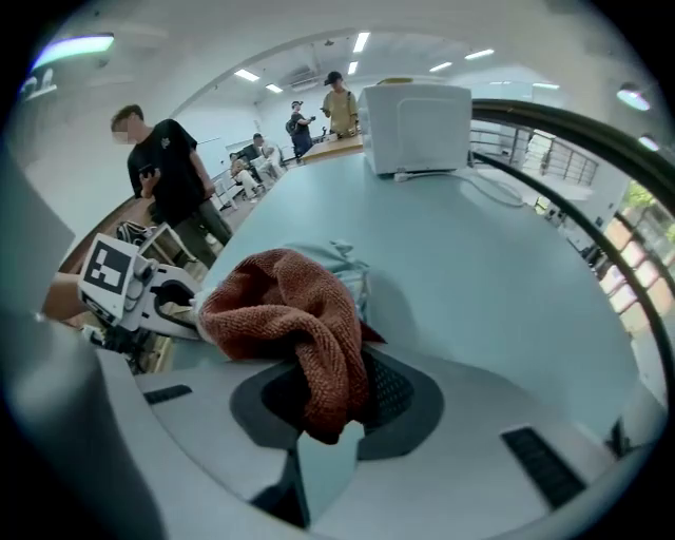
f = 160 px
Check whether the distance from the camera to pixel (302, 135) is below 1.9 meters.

no

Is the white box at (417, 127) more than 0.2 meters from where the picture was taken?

yes

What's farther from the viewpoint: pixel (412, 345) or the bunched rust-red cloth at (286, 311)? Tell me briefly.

Pixel (412, 345) is further.

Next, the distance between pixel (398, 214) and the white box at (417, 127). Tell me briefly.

It comes to 0.269 meters.

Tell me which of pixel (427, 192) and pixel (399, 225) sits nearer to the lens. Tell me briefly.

Pixel (399, 225) is in front.

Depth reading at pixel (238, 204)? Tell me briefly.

I'd say 3.538 meters.

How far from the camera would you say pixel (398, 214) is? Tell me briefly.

The depth is 0.302 meters.

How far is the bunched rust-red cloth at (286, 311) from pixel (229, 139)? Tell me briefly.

My estimate is 5.868 meters.

